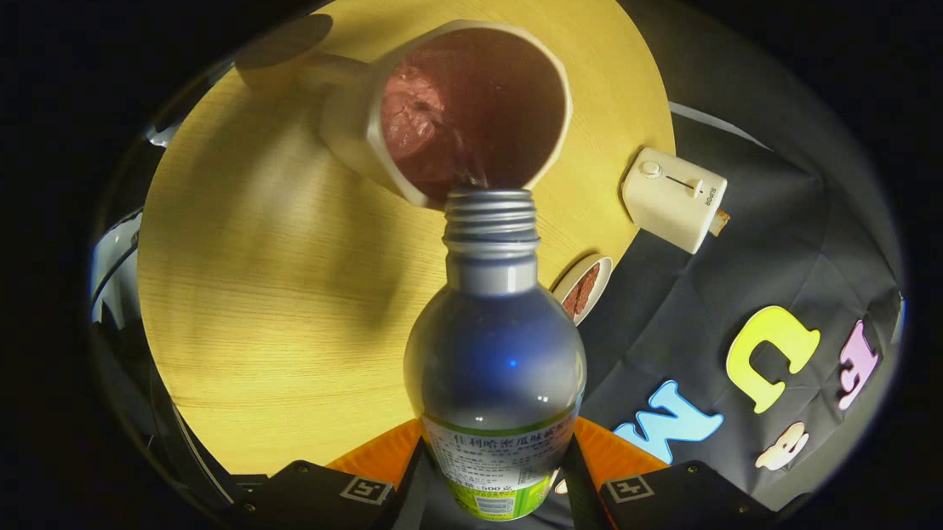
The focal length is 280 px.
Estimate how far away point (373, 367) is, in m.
0.31
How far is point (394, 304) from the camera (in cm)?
28.2
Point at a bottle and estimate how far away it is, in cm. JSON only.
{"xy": [496, 353], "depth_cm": 7.6}
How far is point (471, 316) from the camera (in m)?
0.08
